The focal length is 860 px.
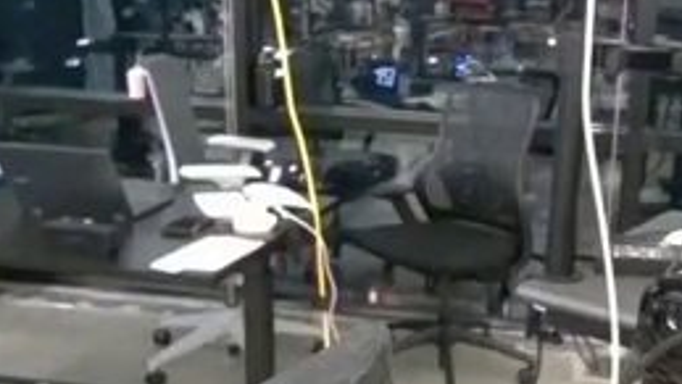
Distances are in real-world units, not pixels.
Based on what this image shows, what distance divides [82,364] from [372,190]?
45.86 inches

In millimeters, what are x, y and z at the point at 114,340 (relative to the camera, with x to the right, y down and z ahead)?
(-797, 546, 3333)

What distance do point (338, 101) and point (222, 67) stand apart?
49.1cm

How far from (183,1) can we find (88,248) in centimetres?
184.7

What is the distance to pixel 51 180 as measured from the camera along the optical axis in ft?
7.432

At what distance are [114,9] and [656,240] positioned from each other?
115.74 inches

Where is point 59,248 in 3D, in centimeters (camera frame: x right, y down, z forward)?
(-61.9, 13.1, 210.8)

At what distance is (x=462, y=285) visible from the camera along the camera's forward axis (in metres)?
3.308

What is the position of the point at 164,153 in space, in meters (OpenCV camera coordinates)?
(-0.525, -0.116, 2.836)

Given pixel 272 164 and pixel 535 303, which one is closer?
pixel 535 303

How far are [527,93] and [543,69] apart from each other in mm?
329

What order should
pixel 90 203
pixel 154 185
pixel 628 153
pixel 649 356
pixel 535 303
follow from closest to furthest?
pixel 649 356, pixel 535 303, pixel 90 203, pixel 154 185, pixel 628 153

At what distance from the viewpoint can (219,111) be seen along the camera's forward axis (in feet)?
12.068

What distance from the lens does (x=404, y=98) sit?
3.474 meters

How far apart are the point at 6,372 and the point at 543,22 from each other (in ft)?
7.437

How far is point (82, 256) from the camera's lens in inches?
80.61

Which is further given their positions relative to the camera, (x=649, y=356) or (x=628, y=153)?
(x=628, y=153)

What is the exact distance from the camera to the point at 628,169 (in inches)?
123.50

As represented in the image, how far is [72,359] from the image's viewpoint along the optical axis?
3.199 m

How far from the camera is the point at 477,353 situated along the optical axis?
3.100m

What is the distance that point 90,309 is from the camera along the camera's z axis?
12.004 feet

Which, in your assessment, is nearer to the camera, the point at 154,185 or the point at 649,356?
the point at 649,356

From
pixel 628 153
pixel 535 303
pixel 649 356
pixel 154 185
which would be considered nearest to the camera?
pixel 649 356
